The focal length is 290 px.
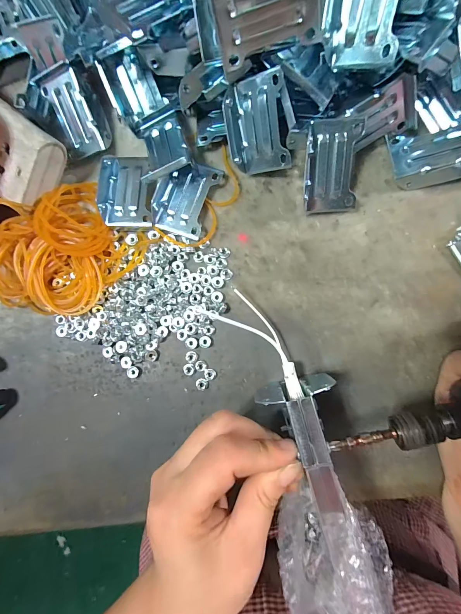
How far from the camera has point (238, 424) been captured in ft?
0.535

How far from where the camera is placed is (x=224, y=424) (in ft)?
0.527

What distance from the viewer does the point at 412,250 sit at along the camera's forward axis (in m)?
0.211

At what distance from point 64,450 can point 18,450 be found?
3.8 cm

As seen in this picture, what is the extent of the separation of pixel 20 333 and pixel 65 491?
130 millimetres

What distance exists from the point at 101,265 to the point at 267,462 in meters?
0.179

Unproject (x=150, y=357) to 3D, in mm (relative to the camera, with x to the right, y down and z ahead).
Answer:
(-61, 39, 222)

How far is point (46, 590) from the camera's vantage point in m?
0.982

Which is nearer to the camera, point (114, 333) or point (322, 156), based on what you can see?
point (322, 156)

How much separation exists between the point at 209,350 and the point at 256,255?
0.081m

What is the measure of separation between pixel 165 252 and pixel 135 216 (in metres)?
0.037

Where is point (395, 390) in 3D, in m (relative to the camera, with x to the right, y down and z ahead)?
(0.118, 0.059, 0.207)

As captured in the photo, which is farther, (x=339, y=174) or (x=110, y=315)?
(x=110, y=315)

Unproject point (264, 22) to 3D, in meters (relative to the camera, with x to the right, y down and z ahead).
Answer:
(0.019, -0.161, 0.164)

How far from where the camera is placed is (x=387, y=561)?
19.8cm

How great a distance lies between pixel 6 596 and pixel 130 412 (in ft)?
4.381

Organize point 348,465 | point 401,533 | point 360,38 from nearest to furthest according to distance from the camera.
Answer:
point 360,38 < point 348,465 < point 401,533

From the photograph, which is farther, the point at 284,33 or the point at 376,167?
the point at 376,167

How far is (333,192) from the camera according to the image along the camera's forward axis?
0.674 ft

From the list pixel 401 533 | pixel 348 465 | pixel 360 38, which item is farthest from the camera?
pixel 401 533

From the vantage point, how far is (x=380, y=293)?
212 mm

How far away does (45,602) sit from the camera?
976 millimetres

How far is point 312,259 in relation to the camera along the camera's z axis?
0.716 feet
